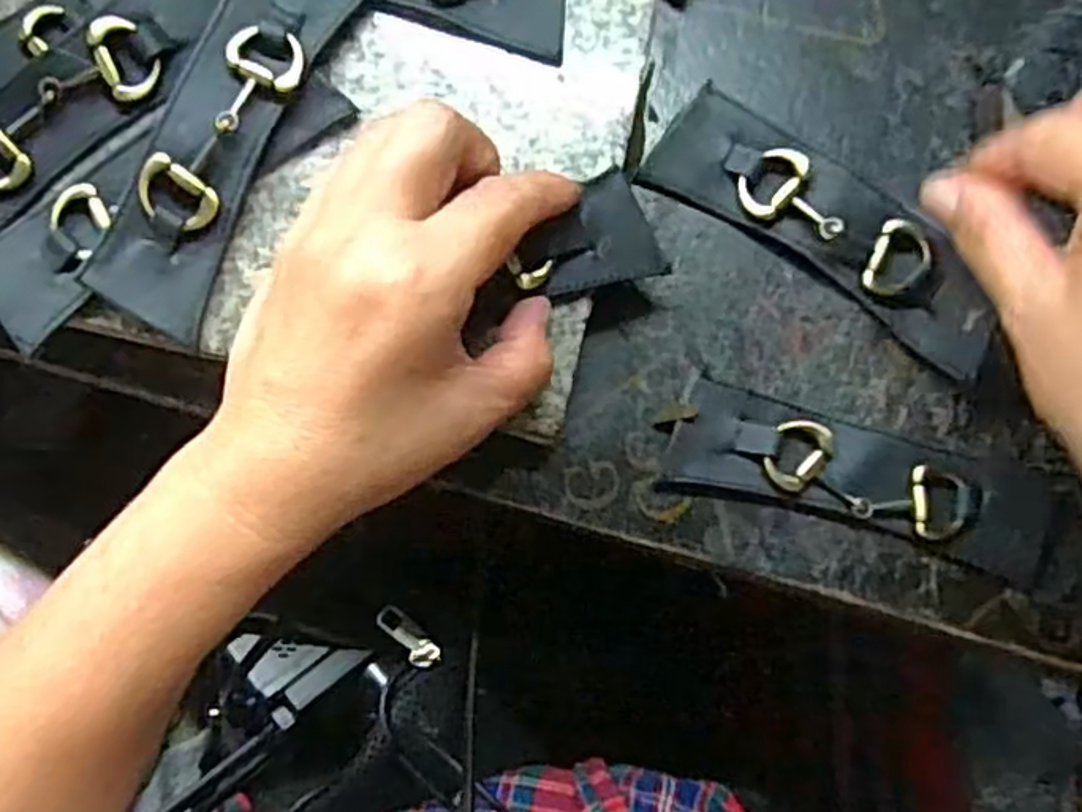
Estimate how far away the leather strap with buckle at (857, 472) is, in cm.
32.5
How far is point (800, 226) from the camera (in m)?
0.322
